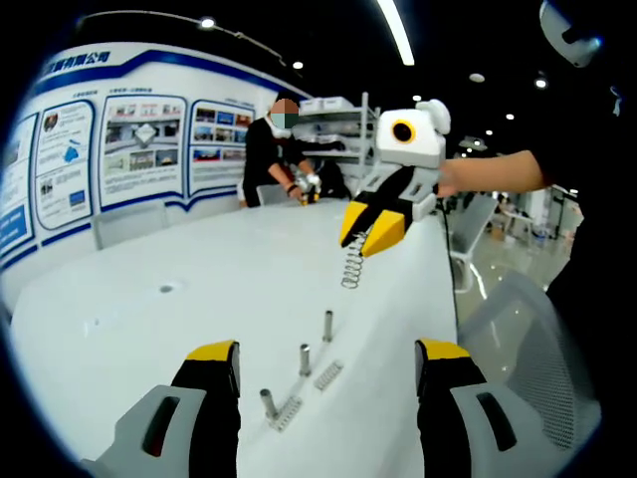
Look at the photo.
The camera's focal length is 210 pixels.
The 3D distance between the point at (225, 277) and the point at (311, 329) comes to 0.270 m.
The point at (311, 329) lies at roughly 0.346 m from the camera.
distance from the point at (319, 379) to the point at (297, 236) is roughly 0.628 m
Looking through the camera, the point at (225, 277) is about 0.483 m away.
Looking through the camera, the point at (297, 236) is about 0.825 m away.
